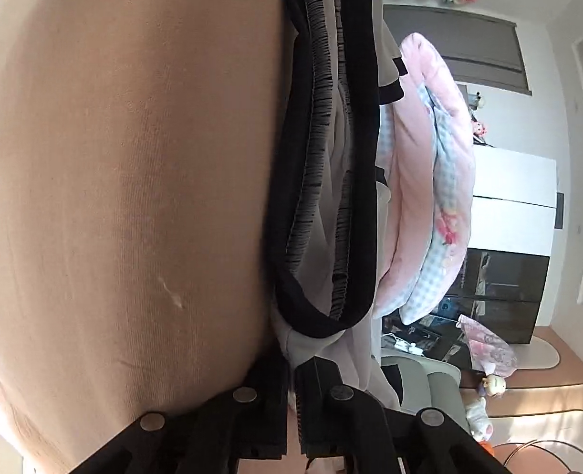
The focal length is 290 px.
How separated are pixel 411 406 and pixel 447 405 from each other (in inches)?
10.44

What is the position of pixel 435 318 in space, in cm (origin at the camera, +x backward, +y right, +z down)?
(-213.4, 118.0, 64.5)

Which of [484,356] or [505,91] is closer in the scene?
[484,356]

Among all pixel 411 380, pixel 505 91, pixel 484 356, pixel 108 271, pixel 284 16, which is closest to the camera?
pixel 108 271

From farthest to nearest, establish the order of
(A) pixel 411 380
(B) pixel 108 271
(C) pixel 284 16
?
(A) pixel 411 380 > (C) pixel 284 16 > (B) pixel 108 271

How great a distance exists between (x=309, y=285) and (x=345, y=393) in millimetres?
44

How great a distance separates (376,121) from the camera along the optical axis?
12.5 cm

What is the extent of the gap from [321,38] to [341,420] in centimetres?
11.3

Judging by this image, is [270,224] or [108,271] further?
[270,224]

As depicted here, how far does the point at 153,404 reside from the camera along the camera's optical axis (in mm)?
60

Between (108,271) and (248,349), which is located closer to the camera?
(108,271)

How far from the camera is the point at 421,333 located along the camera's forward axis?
220.3cm

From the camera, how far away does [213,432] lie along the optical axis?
5.5 cm

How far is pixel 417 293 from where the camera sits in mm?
874

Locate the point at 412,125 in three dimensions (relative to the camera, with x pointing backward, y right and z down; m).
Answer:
(-0.792, 0.362, -0.340)

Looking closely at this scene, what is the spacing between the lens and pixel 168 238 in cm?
5.9

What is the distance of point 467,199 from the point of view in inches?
32.45

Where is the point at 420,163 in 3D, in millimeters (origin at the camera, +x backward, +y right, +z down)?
(-791, 377, -220)

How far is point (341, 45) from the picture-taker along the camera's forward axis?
0.393 ft

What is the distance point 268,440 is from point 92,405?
5.1cm

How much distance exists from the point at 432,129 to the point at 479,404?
4.411 feet

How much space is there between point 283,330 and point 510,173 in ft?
7.97

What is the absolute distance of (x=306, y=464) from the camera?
0.16 metres
